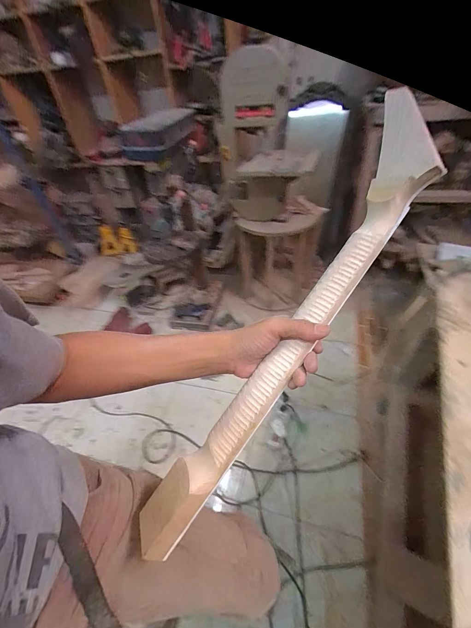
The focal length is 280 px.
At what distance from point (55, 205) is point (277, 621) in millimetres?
2609

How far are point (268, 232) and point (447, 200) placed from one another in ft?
2.721

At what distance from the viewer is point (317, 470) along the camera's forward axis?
0.996 m

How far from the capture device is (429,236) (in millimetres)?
1433

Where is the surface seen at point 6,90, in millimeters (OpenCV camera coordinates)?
(-1451, -1416, 1789)

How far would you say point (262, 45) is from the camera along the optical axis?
106.3 cm

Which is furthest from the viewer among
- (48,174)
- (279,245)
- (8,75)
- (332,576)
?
(48,174)

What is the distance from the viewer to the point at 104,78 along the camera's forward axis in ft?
5.509

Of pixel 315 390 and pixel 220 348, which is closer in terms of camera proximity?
pixel 220 348

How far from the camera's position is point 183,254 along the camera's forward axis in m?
1.312

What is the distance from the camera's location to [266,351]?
0.343 meters

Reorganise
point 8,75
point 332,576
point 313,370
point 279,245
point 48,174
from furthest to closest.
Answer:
point 48,174, point 8,75, point 279,245, point 332,576, point 313,370

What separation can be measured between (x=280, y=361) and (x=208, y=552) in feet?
1.126

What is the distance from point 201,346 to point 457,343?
452mm

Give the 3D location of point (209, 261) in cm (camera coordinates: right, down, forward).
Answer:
(-15.4, -31.5, 170.3)

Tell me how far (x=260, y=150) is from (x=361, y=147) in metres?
0.567

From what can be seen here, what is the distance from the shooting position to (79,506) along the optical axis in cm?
35.6

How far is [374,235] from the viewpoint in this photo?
0.326 meters

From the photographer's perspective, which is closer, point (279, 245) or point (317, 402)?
point (317, 402)

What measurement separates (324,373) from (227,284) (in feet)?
2.744

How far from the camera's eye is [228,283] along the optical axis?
181.6 centimetres

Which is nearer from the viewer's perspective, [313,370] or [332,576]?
[313,370]

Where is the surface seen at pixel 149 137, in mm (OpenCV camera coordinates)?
(-297, -608, 972)
